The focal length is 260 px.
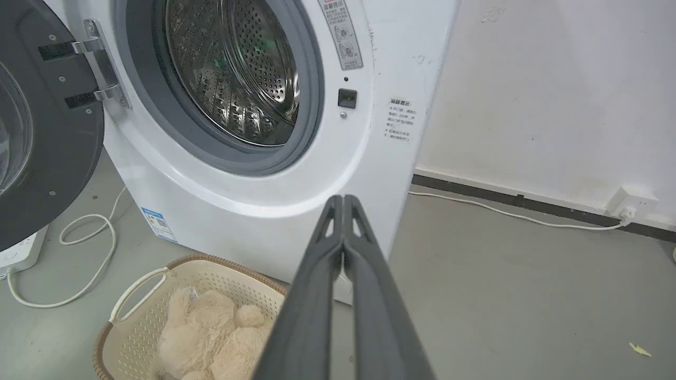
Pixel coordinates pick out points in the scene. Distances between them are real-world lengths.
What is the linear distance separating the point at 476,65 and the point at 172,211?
855 millimetres

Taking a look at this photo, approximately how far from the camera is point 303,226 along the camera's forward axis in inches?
17.92

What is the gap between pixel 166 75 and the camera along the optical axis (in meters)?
0.460

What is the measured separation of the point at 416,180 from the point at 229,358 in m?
0.772

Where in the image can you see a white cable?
(72, 239)

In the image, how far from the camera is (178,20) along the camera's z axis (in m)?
0.428

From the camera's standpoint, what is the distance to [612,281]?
66.0cm

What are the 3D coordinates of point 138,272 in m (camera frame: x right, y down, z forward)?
(-0.508, 0.218, 0.649)

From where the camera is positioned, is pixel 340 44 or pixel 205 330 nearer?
pixel 340 44

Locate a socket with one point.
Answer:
(631, 202)

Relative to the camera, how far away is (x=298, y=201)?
44.7 centimetres

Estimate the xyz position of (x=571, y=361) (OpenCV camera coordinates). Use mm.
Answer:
(500, 369, 517)

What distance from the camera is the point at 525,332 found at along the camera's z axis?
1.849 ft

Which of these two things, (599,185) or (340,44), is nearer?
(340,44)

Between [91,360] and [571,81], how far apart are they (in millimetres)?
1271

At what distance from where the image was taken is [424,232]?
2.582 feet

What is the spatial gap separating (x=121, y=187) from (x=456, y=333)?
44.08 inches

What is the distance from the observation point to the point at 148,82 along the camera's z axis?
0.422m

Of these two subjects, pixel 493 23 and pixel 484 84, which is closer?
pixel 493 23
